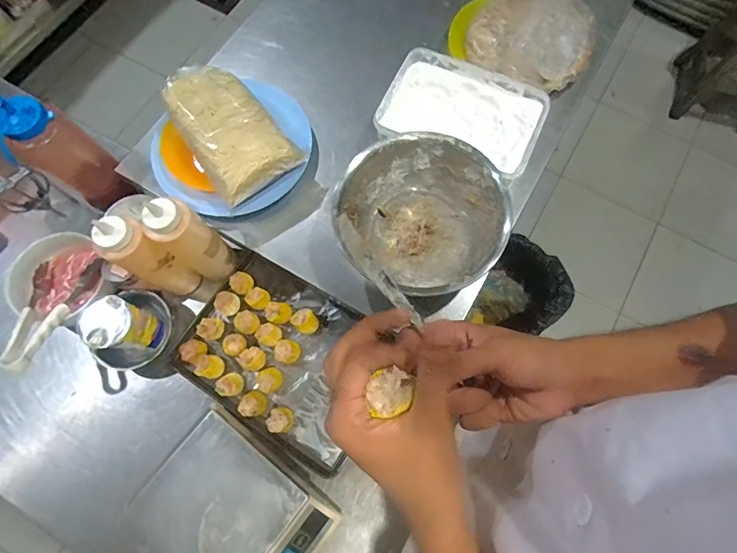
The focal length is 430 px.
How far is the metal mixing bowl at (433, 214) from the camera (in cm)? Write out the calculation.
Edge pixels: (331, 213), (513, 214)
Physical size ≈ 25.9 cm
Size in the image = √((513 - 331)² + (214 - 213)²) = 182 px
Depth = focal length × physical size / size in the image = 430 × 25.9 / 182 = 61.2 cm
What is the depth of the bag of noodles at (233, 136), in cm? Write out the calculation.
Edge pixels: (186, 67), (264, 188)
Physical size ≈ 21.0 cm
Size in the image = √((264 - 186)² + (188 - 67)²) = 144 px
Depth = focal length × physical size / size in the image = 430 × 21.0 / 144 = 62.7 cm
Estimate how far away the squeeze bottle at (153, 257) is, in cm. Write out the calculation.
Edge pixels: (92, 222), (199, 288)
Physical size ≈ 18.0 cm
Size in the image = √((199 - 92)² + (288 - 222)²) = 126 px
Depth = focal length × physical size / size in the image = 430 × 18.0 / 126 = 61.4 cm
